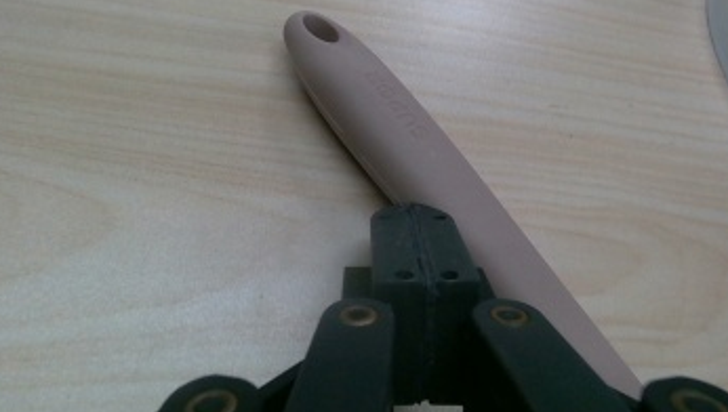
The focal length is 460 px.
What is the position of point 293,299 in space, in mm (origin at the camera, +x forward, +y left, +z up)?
(109, 17, -22)

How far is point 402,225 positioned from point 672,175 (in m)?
0.109

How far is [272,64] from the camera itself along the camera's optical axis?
138 millimetres

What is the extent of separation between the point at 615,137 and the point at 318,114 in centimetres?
9.7

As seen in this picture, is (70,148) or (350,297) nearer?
(350,297)

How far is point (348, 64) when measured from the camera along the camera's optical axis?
0.103 meters

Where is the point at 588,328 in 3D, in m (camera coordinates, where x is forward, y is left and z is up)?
(0.086, -0.042, -0.023)

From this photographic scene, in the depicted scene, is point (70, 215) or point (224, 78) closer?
point (70, 215)

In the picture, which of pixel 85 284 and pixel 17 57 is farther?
pixel 17 57

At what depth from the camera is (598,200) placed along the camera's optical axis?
0.449 ft

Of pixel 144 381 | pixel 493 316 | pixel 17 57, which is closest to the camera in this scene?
pixel 493 316

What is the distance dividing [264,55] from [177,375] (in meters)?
0.092

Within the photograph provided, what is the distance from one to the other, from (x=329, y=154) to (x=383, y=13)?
6.0 cm

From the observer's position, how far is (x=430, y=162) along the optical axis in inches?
3.69

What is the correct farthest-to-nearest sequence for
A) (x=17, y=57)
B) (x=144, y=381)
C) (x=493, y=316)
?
(x=17, y=57) → (x=144, y=381) → (x=493, y=316)

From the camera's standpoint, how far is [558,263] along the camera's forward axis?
0.412 ft

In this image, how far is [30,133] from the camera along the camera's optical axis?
0.115 metres

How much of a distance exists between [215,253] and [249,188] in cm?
1.9

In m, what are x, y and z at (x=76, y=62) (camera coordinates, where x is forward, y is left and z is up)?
(0.126, 0.080, 0.040)

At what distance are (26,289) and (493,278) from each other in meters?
0.101

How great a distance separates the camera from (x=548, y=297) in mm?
88

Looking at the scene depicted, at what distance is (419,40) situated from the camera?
152 millimetres

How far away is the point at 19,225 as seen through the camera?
0.105 m
